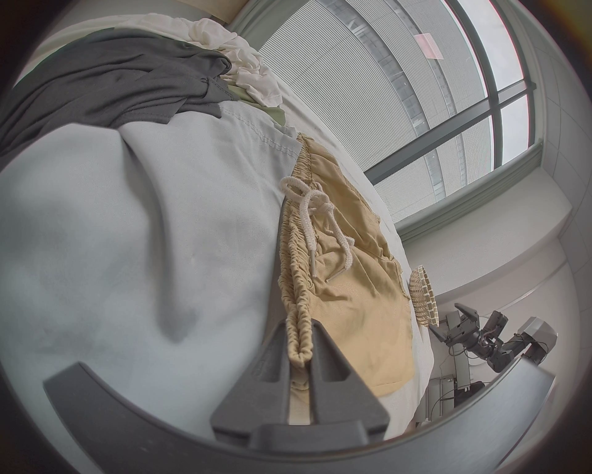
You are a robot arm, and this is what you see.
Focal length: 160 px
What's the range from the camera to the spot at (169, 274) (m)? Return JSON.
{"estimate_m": 0.054}
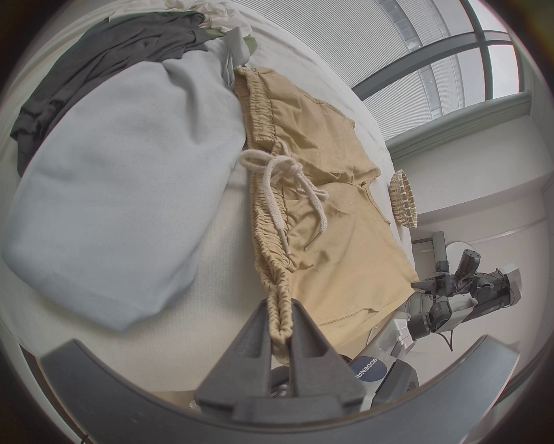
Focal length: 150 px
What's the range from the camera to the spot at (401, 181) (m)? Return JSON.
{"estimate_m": 0.485}
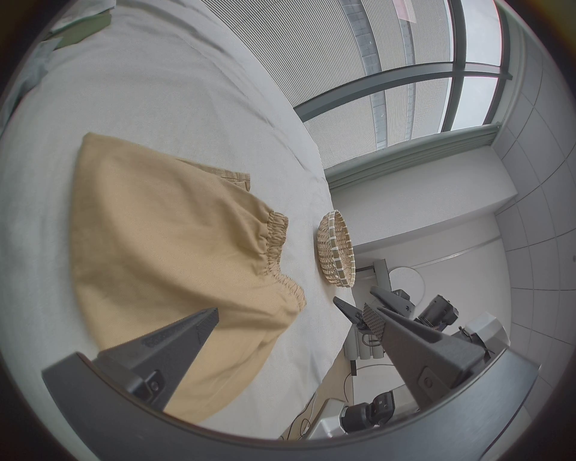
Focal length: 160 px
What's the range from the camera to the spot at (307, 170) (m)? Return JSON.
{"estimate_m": 0.673}
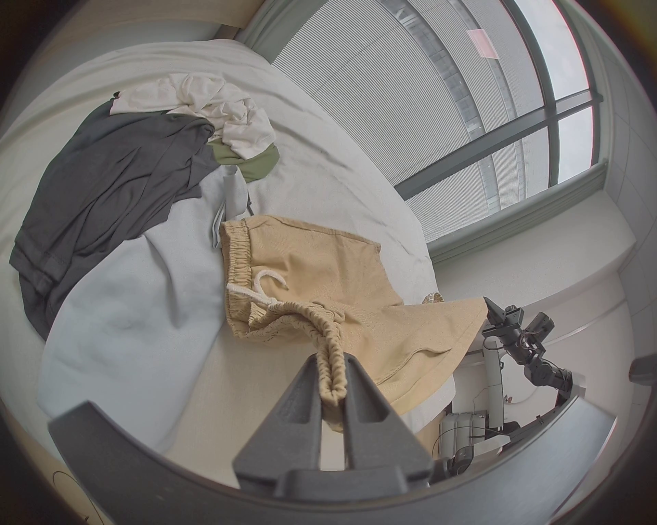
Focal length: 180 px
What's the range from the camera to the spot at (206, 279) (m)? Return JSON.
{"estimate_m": 0.180}
